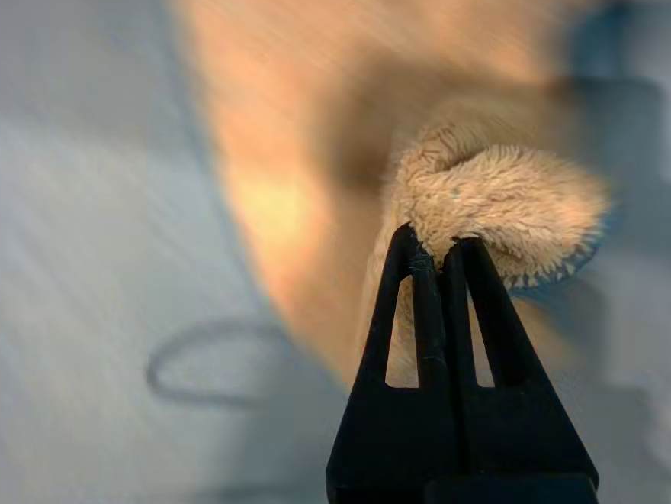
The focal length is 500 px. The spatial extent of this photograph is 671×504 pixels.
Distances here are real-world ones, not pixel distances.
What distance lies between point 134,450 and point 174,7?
0.207m

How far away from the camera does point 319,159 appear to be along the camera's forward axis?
201 millimetres

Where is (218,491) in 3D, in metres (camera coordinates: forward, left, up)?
(0.248, 0.057, -0.117)

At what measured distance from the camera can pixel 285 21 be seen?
19.6 centimetres

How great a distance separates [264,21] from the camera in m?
0.199

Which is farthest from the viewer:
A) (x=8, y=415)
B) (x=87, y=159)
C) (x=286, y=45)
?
(x=8, y=415)

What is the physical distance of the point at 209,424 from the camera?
24.2cm

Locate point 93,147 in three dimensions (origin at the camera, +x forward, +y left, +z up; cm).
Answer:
(23.5, 10.7, 4.6)

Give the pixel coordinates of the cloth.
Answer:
(505,192)

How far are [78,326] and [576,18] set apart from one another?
0.253 metres

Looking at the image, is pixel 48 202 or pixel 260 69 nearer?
pixel 260 69

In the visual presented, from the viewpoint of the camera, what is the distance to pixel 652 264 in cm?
16.2

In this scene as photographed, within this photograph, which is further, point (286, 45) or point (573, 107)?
point (286, 45)

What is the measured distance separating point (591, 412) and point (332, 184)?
133 millimetres

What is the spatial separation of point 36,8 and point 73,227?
0.312 feet

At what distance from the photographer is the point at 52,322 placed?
0.261 m

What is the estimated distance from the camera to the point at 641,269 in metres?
0.163

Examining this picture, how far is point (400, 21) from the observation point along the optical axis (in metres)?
0.181
